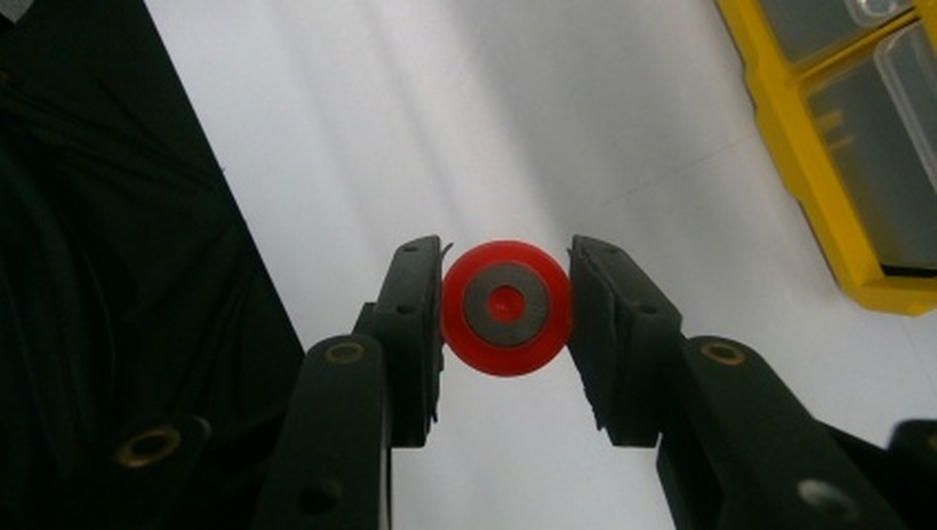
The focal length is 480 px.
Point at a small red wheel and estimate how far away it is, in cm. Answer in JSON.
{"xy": [504, 285], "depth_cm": 9.6}
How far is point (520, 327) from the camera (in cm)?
9.5
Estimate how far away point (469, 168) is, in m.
0.302
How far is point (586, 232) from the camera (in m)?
0.301
